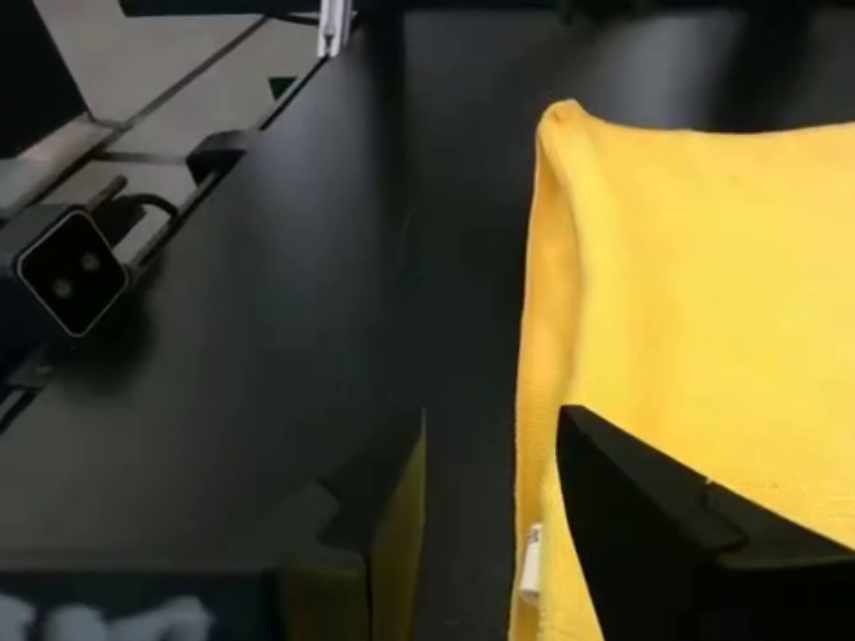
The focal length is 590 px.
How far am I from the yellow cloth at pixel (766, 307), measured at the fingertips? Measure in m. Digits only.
0.174
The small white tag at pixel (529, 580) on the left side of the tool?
No.
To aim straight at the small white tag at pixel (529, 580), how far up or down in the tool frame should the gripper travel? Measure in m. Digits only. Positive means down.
0.069
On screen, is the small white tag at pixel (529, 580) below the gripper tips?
Yes.
